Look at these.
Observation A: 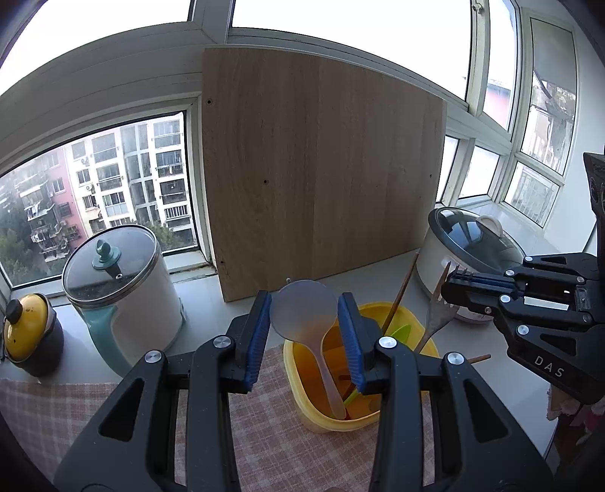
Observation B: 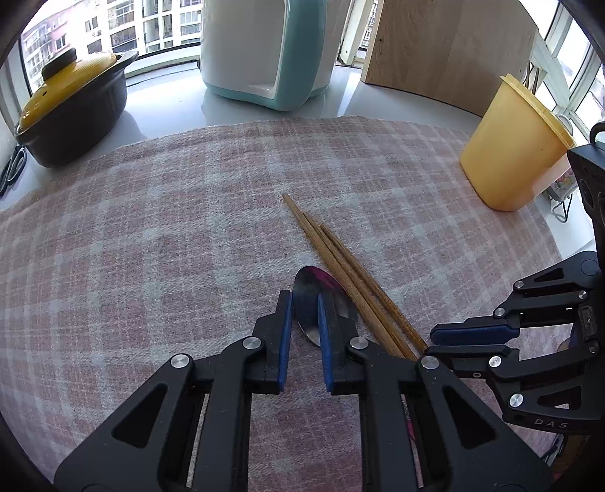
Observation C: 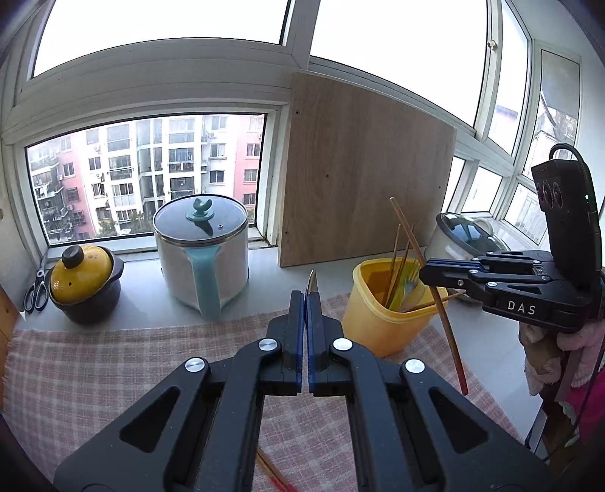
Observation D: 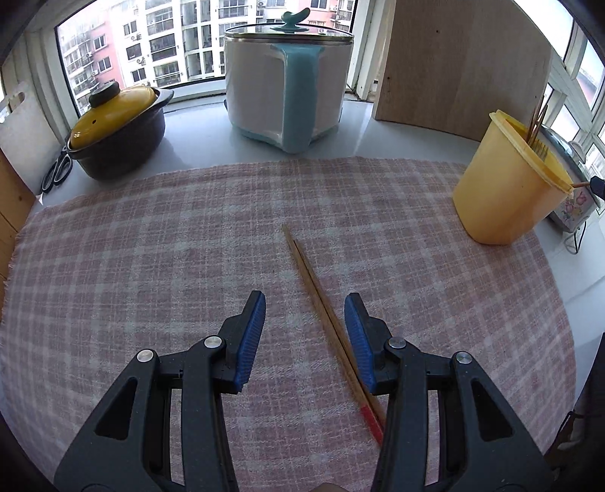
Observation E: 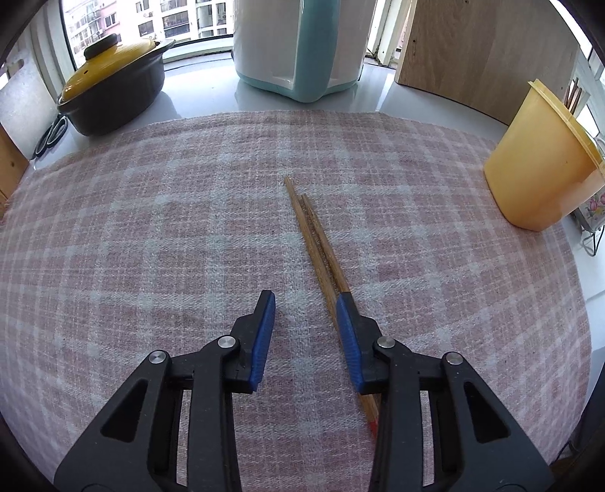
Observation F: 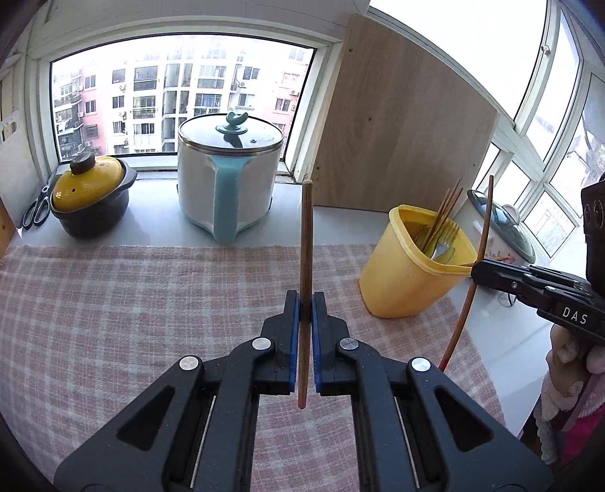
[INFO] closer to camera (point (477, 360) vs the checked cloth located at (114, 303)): the checked cloth located at (114, 303)
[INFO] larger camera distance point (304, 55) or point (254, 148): point (304, 55)
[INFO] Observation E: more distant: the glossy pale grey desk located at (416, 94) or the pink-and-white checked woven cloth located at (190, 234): the glossy pale grey desk
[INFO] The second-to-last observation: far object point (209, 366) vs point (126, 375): point (126, 375)
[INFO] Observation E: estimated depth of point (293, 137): 0.192 metres
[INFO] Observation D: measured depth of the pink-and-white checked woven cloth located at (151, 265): 0.184 metres
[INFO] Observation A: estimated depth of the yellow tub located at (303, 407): 0.147 metres
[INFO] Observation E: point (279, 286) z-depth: 0.134 metres
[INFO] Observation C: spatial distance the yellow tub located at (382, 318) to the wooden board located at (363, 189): 0.333 metres
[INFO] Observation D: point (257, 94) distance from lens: 0.223 metres
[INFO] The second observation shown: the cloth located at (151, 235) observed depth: 0.130 metres
